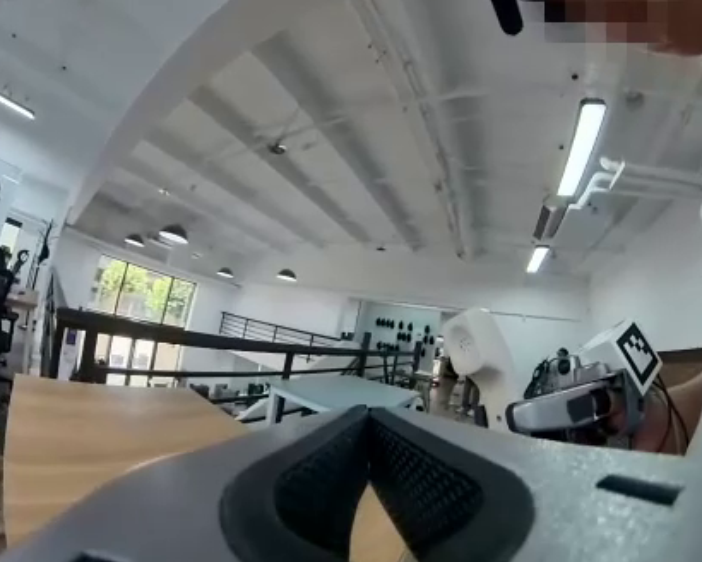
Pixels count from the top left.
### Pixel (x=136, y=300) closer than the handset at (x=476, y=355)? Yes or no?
no

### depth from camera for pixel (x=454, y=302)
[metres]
5.636 m

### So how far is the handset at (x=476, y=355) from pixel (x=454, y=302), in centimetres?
590.5 cm

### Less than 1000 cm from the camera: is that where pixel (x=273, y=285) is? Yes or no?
yes

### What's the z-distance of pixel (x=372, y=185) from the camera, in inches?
161.8 in

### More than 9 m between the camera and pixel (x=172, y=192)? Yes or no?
no

